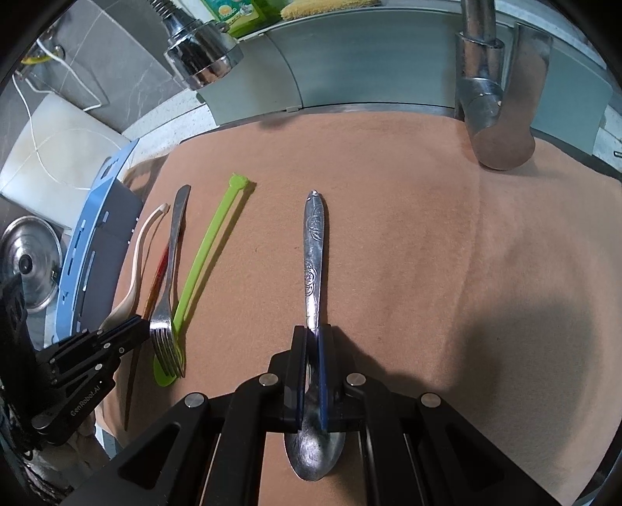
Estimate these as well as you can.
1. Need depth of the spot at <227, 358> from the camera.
0.143 meters
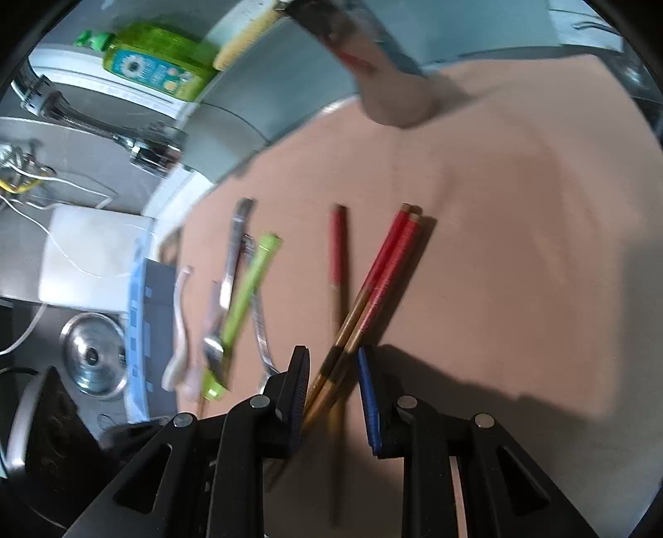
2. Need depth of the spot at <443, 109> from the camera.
0.117 meters
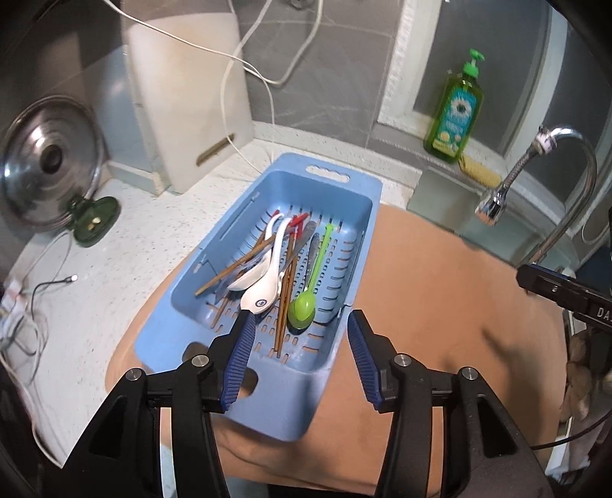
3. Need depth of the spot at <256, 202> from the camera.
0.342 meters
